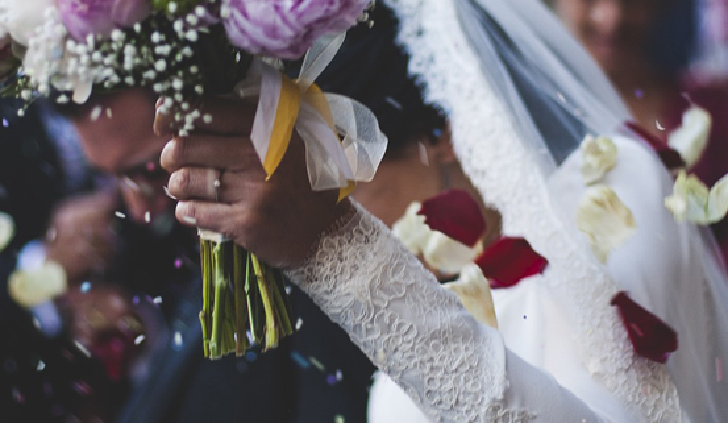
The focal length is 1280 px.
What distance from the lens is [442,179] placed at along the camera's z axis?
7.65 ft

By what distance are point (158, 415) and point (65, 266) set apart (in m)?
0.72

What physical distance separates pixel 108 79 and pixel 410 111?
3.18ft

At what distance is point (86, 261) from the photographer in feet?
10.1

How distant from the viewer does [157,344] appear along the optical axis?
9.24 ft

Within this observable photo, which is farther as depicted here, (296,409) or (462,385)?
(296,409)

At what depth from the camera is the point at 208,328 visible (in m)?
1.65

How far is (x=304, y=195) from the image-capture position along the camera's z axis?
156cm

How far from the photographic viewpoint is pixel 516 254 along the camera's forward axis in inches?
79.9

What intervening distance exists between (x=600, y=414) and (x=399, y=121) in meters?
0.74

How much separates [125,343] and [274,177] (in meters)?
1.74

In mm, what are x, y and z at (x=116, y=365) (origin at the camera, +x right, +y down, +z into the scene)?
(-619, 385, 3203)

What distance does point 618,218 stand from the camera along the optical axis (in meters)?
1.98

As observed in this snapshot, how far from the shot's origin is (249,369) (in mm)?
2504

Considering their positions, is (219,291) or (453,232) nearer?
(219,291)

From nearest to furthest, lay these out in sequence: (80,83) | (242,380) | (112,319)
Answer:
(80,83) < (242,380) < (112,319)

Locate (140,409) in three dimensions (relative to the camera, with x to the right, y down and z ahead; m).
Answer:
(-0.45, 0.40, 2.60)

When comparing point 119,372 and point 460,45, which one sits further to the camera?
point 119,372

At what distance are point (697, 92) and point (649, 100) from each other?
0.66 feet

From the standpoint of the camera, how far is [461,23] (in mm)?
2322

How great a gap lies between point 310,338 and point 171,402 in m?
0.31

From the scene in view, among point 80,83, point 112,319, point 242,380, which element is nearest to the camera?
point 80,83

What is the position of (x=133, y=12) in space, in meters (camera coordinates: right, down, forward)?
(-0.25, -0.22, 1.39)
